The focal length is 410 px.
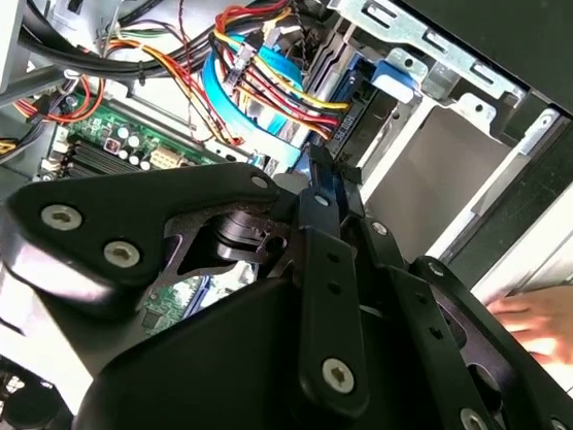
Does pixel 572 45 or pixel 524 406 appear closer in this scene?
pixel 524 406

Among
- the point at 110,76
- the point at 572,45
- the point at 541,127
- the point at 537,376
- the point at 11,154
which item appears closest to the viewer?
the point at 537,376

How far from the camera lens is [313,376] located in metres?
0.062

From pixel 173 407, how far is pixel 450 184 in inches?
8.17

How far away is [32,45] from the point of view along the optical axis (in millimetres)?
204

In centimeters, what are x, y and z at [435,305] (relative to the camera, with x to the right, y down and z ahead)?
(3.5, 2.1, 9.4)

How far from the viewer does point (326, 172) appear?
0.148m

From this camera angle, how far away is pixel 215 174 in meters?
0.105

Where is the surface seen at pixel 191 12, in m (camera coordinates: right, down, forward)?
(-0.070, -0.149, 0.297)

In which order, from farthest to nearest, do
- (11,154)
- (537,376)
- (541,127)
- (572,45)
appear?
1. (11,154)
2. (541,127)
3. (572,45)
4. (537,376)

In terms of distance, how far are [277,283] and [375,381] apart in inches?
1.13

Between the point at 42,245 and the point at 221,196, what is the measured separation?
0.137 ft

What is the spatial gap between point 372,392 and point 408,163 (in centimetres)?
26.1

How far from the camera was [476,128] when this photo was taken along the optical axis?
22.7cm

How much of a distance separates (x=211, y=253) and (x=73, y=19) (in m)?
0.218

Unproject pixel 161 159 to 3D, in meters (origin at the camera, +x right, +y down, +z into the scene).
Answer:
(-0.101, -0.045, 0.330)

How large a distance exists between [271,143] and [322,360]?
125 millimetres

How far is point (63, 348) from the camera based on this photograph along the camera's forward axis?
67mm

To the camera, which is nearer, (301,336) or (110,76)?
(301,336)

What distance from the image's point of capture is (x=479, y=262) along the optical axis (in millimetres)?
187

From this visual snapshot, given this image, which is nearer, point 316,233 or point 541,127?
point 316,233

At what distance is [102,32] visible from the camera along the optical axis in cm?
25.2

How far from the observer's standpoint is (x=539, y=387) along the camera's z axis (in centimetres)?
8.8
